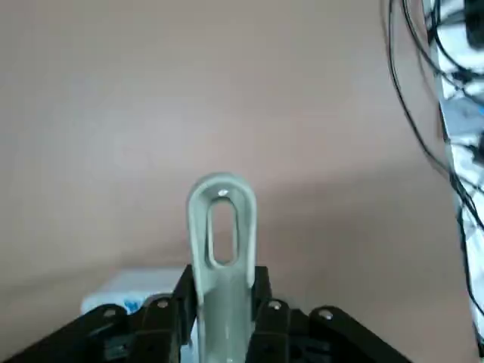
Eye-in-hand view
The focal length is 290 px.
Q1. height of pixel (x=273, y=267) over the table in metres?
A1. approximately 0.000 m

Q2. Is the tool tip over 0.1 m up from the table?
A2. yes

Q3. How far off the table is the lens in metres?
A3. approximately 0.490 m

